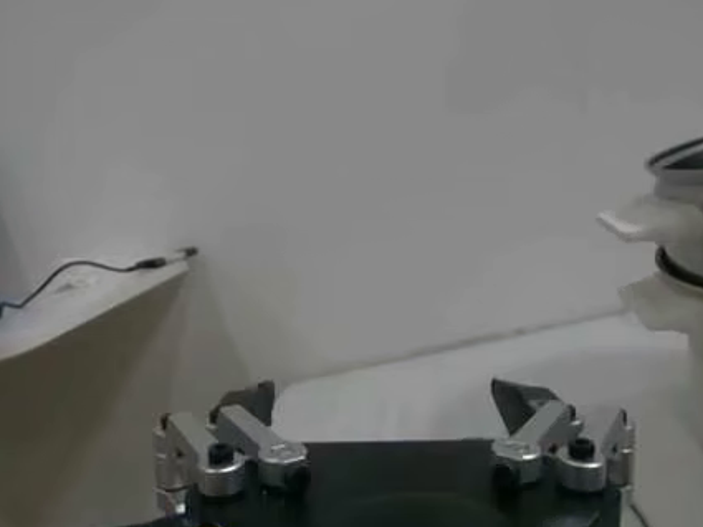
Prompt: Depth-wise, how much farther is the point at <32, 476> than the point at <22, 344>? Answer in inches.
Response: That's about 16.5 inches.

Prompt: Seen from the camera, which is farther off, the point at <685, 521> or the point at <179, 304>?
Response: The point at <179, 304> sits farther back.

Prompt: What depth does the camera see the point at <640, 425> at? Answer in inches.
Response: About 18.1 inches from the camera.

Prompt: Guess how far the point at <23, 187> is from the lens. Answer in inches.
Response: Approximately 30.9 inches.

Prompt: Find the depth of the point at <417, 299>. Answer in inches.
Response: Roughly 29.1 inches.

